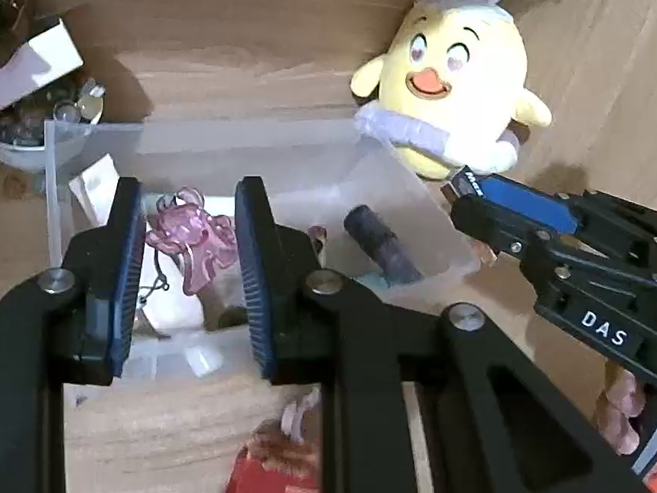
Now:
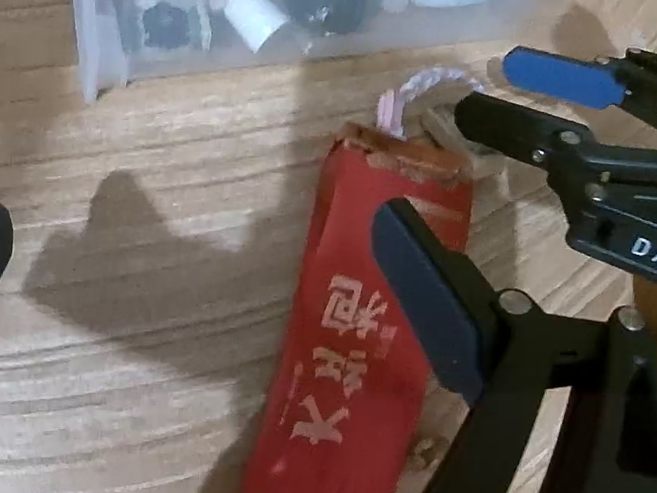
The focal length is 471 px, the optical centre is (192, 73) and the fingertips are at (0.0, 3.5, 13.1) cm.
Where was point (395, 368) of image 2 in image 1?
out of view
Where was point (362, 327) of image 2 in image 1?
out of view
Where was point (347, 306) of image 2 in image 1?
out of view
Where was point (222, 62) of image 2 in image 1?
[167, 383]
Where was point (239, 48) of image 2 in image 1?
[183, 373]
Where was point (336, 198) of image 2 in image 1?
[237, 491]
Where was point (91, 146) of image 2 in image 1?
[73, 440]
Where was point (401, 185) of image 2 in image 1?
[285, 480]
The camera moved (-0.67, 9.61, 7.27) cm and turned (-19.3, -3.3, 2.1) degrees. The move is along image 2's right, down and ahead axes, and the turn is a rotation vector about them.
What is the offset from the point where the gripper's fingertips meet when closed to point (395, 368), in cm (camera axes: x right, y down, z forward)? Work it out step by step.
In image 1: out of view, so can't triangulate
Estimated depth: about 11.8 cm
Right of the camera: about 6.5 cm
Down from the camera: about 9.4 cm
Offset = (right, down, depth) - fingertips = (6.5, 9.4, 11.8) - (0.0, 3.5, 13.1) = (6.5, 5.9, -1.3) cm
Between the fingers? no
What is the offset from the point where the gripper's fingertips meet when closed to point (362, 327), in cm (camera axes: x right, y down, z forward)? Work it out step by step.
In image 1: out of view, so can't triangulate
Estimated depth: about 12.7 cm
Right of the camera: about 5.4 cm
Down from the camera: about 8.1 cm
Offset = (right, down, depth) - fingertips = (5.4, 8.1, 12.7) - (0.0, 3.5, 13.1) = (5.4, 4.6, -0.4) cm
Between the fingers? no
